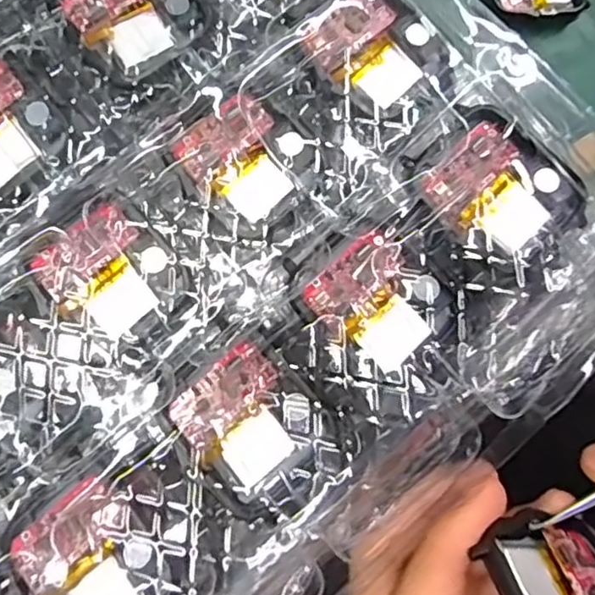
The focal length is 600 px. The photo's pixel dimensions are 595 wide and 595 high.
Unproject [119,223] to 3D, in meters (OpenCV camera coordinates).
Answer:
(-0.052, -0.022, 0.170)

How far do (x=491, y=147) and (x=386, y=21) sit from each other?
0.049 meters

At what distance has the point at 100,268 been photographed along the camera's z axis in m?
0.169

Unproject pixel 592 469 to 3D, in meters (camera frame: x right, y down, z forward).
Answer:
(0.088, 0.050, 0.195)

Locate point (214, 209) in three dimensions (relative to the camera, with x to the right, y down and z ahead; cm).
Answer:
(-2.5, -2.6, 17.0)

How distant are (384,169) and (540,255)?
48 millimetres

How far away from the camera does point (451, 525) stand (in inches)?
7.08

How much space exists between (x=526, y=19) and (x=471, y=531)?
212 millimetres

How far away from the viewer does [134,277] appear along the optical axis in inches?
6.77

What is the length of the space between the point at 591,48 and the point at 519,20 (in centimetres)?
3.6

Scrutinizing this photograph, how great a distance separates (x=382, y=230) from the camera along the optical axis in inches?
6.73

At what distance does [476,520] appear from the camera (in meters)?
0.179

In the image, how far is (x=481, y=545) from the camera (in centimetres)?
17.6

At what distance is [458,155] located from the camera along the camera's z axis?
0.561ft

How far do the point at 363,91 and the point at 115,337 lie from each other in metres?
0.101

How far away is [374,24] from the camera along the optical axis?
17.3 centimetres

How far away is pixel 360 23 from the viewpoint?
17.3 centimetres
